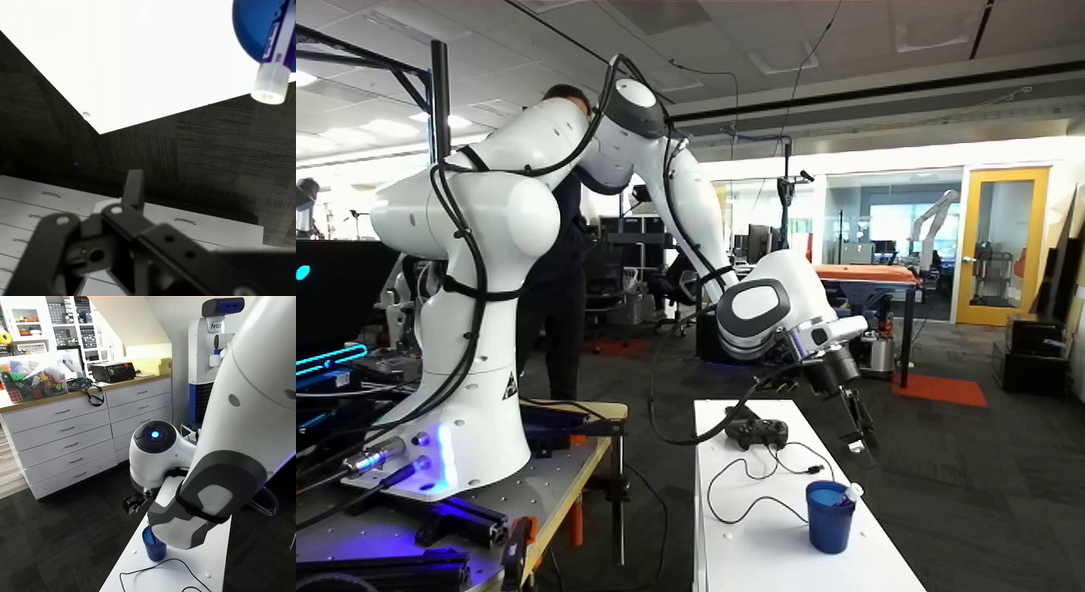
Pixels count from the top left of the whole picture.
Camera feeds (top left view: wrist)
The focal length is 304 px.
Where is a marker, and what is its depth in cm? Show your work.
Location: (282, 45)
Edges: (265, 46), (294, 54)
Size in the image = sqrt((294 - 265)**2 + (54 - 46)**2) = 30 px
Actual size ~ 1.6 cm
Depth = focal length * actual size / size in the image = 304 * 1.6 / 30 = 16.2 cm
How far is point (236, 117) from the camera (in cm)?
120.1
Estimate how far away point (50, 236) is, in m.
0.098
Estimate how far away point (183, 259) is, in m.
0.083
